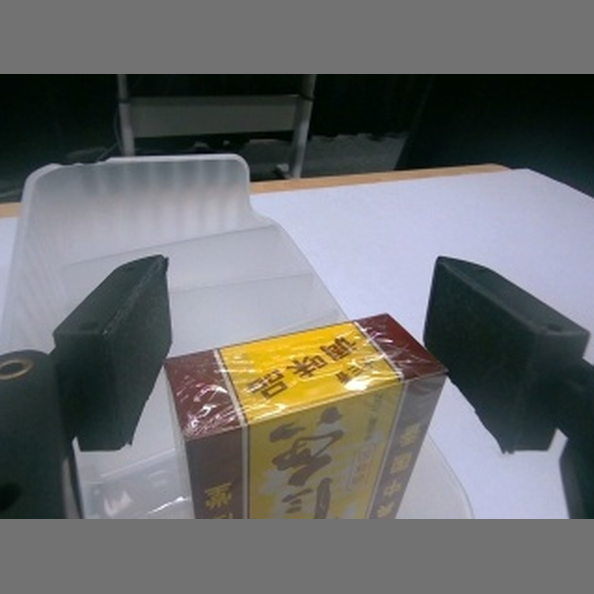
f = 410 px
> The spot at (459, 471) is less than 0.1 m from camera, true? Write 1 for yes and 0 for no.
0
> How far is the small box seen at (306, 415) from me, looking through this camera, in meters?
It's roughly 0.091 m from the lens.
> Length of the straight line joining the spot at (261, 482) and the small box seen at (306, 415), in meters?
Roughly 0.021 m in a straight line.
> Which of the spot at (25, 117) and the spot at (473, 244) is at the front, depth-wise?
The nearer one is the spot at (473, 244).
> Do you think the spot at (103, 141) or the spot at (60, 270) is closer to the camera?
Looks like the spot at (60, 270).
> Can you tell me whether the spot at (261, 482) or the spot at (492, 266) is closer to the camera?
The spot at (261, 482) is in front.
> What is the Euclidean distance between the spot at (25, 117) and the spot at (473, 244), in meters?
About 1.911 m.
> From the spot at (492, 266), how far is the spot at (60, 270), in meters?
Just about 0.359 m.
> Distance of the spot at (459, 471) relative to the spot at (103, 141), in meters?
Approximately 2.059 m.
